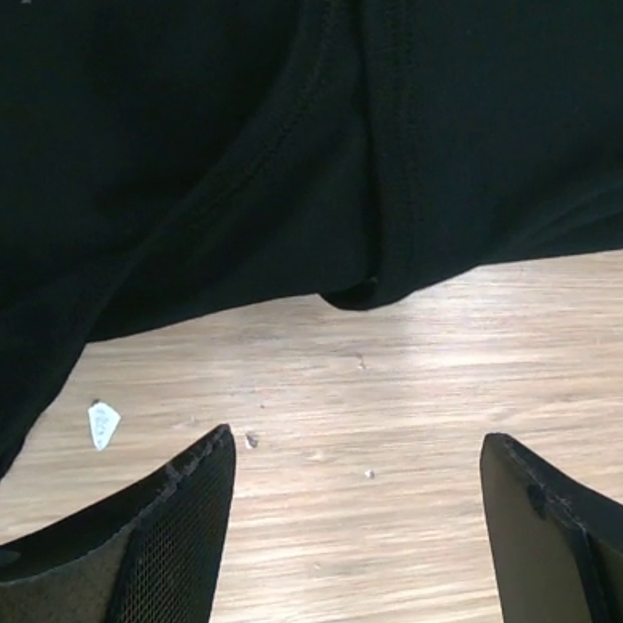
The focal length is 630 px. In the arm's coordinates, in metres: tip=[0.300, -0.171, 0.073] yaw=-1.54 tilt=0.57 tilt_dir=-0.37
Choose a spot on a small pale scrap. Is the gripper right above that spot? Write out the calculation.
Small pale scrap: pixel (104, 418)
Spot straight below the gripper: (317, 356)
Offset right in the picture ~ -0.068 m
Offset up in the picture ~ -0.015 m
Picture right, in the arm's axes = (cos(yaw), sin(yaw)) = (cos(-1.54), sin(-1.54)) = (0.031, -1.000)
Picture up, in the arm's axes = (-sin(yaw), cos(yaw)) = (1.000, 0.031)
Move = offset right * picture right + offset up * picture up = -0.068 * (0.031, -1.000) + (-0.015) * (1.000, 0.031) = (-0.017, 0.068) m
Target = tip + move = (0.300, -0.171) + (-0.017, 0.068) = (0.283, -0.103) m
Distance to move = sqrt((-0.017)**2 + 0.068**2) = 0.070 m
Lined up (within 0.02 m)? 0.070 >= 0.02, so no
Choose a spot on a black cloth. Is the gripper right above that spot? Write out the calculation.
Black cloth: pixel (104, 158)
Spot straight below the gripper: (317, 356)
Offset right in the picture ~ -0.057 m
Offset up in the picture ~ 0.063 m
Picture right, in the arm's axes = (cos(yaw), sin(yaw)) = (cos(-1.54), sin(-1.54)) = (0.031, -1.000)
Picture up, in the arm's axes = (-sin(yaw), cos(yaw)) = (1.000, 0.031)
Move = offset right * picture right + offset up * picture up = -0.057 * (0.031, -1.000) + 0.063 * (1.000, 0.031) = (0.061, 0.059) m
Target = tip + move = (0.300, -0.171) + (0.061, 0.059) = (0.361, -0.112) m
Distance to move = sqrt(0.061**2 + 0.059**2) = 0.085 m
Lined up (within 0.02 m)? 0.085 >= 0.02, so no
